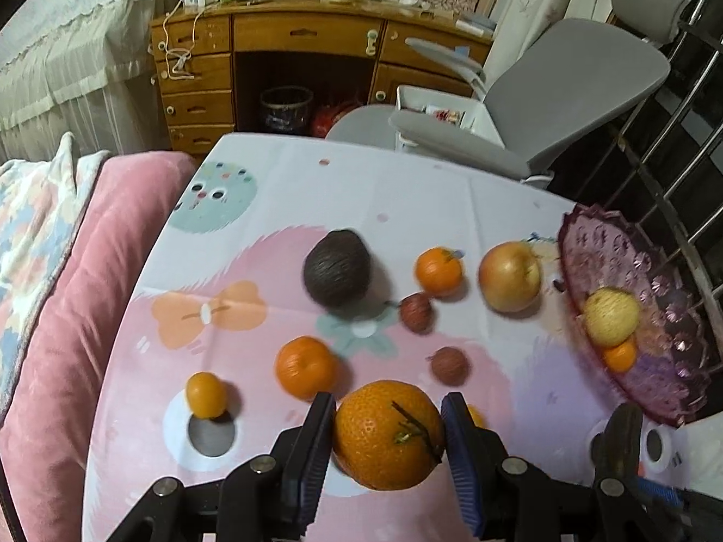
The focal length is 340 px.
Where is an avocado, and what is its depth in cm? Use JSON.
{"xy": [338, 262], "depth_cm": 24.9}
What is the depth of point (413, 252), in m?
0.336
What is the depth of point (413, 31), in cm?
74.1
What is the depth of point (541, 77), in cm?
55.4
